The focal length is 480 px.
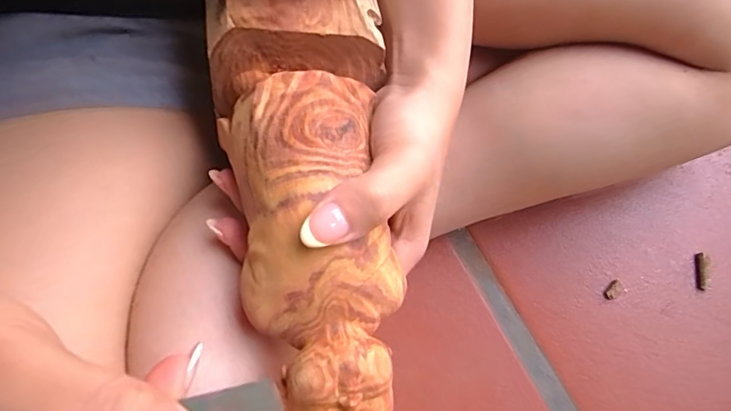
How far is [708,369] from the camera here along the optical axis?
0.348 meters

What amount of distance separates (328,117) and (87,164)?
4.94 inches

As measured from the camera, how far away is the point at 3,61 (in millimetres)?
273

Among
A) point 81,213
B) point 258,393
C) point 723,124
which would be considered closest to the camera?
point 258,393

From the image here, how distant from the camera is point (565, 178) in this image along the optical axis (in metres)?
0.293

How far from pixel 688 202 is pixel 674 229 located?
0.028 m

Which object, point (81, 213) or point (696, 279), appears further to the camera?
point (696, 279)

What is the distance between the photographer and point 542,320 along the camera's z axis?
0.367 metres

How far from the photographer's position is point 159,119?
0.277m

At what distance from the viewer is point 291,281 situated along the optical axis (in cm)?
17.9

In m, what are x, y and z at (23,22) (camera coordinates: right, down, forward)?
(-0.178, -0.097, 0.277)

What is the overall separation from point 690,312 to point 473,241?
7.37 inches

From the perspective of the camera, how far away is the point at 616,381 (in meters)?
0.352

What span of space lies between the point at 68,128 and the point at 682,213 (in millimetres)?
433

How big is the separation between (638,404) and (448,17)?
1.062 ft

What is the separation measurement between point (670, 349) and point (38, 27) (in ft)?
1.543

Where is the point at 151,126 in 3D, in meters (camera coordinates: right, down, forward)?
(-0.112, -0.043, 0.273)

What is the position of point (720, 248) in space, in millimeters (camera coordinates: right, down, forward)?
(297, 36, 364)

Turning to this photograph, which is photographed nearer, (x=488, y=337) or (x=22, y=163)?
(x=22, y=163)

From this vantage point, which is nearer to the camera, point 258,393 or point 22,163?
point 258,393

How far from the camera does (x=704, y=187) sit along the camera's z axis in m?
0.379

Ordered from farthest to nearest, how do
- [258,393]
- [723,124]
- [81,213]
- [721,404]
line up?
[721,404]
[723,124]
[81,213]
[258,393]

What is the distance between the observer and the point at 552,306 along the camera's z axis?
14.51 inches
